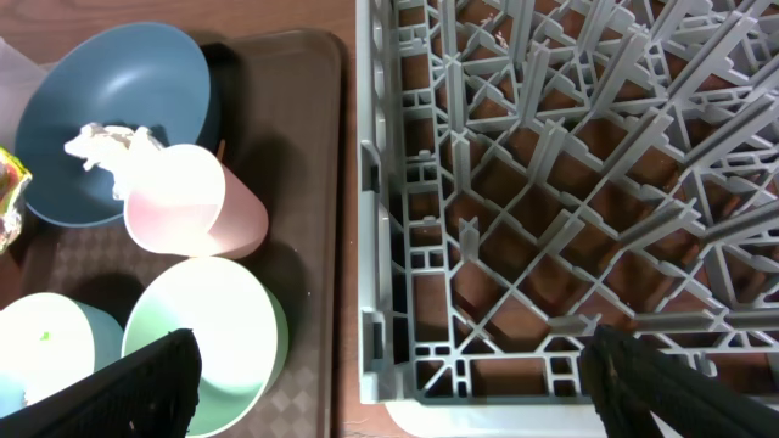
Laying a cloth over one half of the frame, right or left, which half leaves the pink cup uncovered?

right

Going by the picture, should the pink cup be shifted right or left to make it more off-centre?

left

